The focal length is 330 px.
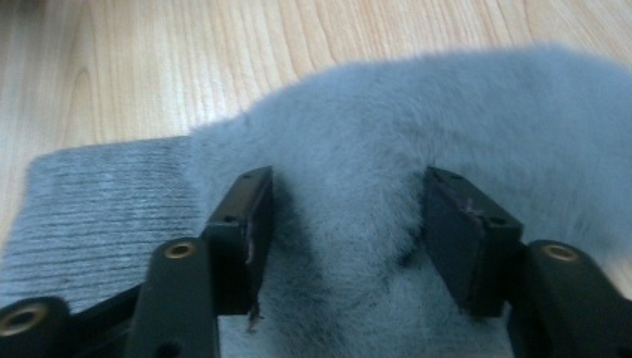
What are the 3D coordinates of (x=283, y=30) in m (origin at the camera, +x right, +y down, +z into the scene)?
(-0.016, -0.074, 0.161)

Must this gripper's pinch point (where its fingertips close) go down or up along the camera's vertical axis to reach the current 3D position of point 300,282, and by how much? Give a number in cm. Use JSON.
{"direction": "down", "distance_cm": 2.2}

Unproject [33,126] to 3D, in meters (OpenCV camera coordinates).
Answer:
(-0.142, -0.027, 0.162)

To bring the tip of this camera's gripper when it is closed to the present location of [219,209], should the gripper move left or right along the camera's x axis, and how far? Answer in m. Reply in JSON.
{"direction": "left", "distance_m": 0.030}

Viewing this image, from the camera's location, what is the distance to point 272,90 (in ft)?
0.494

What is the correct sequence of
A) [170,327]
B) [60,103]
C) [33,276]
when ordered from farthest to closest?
[60,103] > [33,276] > [170,327]

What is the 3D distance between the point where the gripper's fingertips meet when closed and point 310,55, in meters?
0.078

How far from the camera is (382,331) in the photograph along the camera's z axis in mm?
83

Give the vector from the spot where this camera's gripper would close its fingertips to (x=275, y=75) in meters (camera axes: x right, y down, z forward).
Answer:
(-0.028, -0.055, 0.040)

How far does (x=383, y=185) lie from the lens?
9.5cm

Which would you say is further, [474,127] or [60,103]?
[60,103]

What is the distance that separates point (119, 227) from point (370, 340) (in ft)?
0.240

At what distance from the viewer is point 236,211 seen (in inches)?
2.84

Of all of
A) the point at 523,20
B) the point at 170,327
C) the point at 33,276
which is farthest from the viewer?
the point at 523,20

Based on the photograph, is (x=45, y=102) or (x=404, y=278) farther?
(x=45, y=102)

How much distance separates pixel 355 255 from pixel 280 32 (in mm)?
122

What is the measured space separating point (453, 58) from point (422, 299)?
3.75 inches

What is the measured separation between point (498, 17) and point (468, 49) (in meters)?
0.023

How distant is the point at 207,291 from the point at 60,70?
18.5 cm

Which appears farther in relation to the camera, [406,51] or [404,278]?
[406,51]

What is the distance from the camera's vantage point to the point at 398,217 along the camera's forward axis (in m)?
0.093

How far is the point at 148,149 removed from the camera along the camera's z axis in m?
0.101

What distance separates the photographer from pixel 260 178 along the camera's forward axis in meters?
0.090

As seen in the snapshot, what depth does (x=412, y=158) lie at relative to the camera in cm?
9.9

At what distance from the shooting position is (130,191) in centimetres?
9.3

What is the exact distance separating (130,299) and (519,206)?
10.2 cm

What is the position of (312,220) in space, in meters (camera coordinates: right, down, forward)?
(-0.001, 0.012, 0.094)
